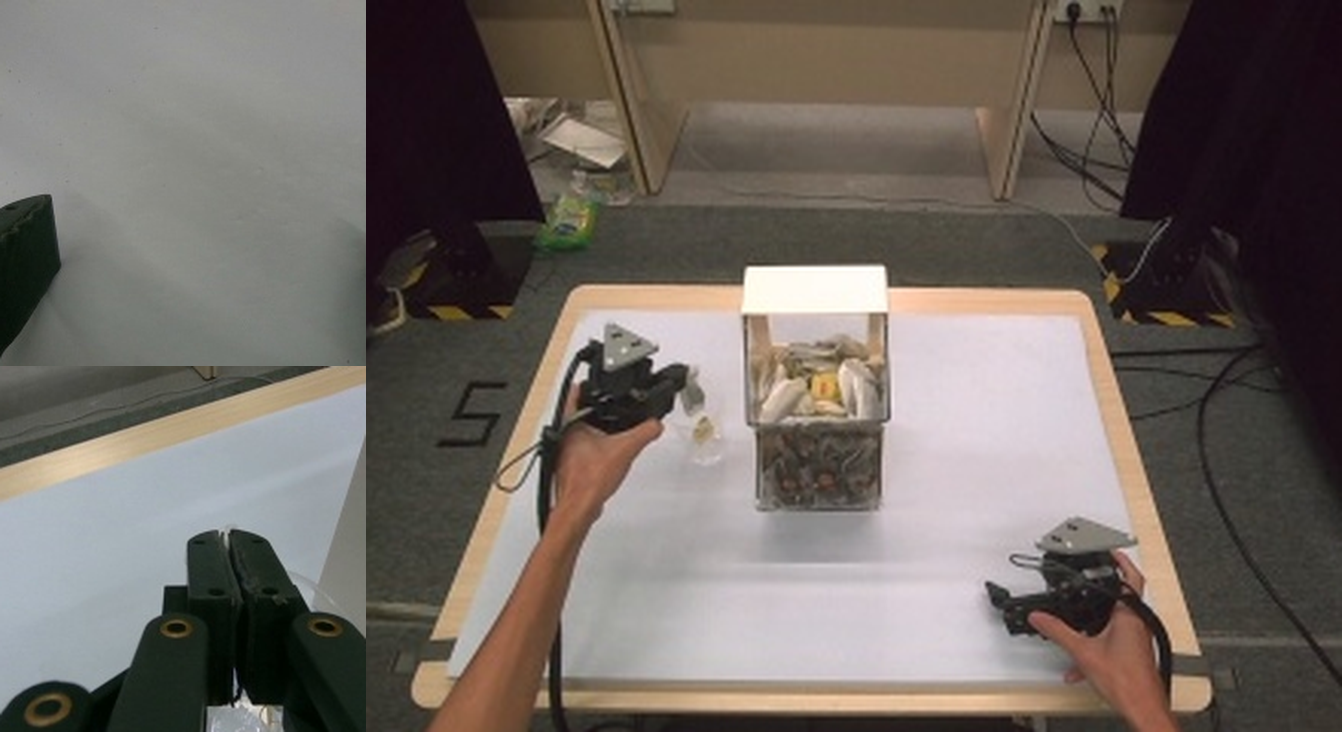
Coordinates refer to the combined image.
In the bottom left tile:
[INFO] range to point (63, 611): 26 cm
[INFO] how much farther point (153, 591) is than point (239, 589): 17 cm
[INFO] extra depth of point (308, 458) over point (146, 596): 7 cm
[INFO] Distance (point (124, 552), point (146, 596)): 4 cm
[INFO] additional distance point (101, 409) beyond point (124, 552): 134 cm
